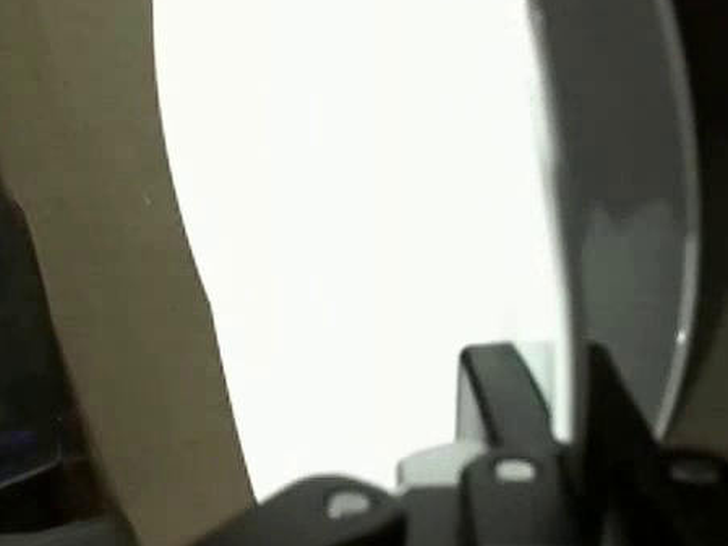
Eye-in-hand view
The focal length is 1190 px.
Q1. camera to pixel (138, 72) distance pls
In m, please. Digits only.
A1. 0.403

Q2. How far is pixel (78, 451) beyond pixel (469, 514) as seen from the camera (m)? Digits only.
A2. 0.470

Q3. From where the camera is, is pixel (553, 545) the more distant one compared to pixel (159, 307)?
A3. no

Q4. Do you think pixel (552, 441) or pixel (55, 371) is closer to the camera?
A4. pixel (552, 441)

